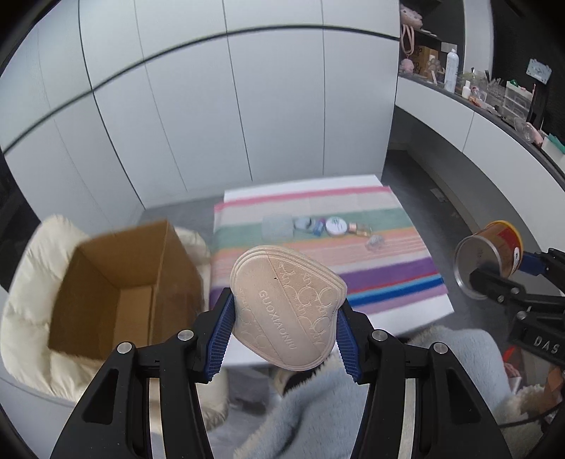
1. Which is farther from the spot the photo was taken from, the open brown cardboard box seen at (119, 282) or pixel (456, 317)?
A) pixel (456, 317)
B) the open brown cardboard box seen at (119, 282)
A
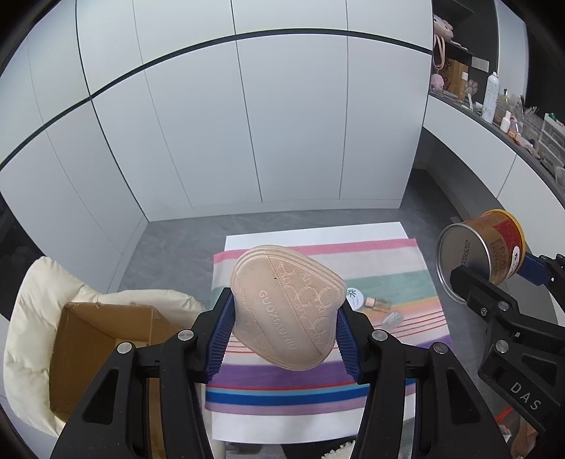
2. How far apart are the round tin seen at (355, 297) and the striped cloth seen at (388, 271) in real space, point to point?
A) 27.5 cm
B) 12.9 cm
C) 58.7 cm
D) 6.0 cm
B
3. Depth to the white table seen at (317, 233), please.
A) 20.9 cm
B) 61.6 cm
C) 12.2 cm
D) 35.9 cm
B
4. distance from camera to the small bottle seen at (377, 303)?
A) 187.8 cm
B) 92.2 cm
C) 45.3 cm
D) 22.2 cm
C
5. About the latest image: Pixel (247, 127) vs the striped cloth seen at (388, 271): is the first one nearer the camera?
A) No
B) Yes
A
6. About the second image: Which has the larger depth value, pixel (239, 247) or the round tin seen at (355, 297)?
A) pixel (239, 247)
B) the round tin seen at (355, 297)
A
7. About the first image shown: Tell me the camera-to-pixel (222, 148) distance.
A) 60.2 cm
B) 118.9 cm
B
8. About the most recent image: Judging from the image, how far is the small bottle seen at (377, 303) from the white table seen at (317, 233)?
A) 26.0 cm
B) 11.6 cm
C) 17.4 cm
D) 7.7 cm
A
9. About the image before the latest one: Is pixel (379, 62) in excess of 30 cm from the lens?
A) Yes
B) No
A
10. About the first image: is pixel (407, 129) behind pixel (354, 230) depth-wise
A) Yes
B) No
A
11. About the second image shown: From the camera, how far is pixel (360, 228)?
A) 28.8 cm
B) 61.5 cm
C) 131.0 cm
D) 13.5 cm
B
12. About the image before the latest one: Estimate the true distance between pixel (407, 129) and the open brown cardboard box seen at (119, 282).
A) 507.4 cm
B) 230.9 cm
B
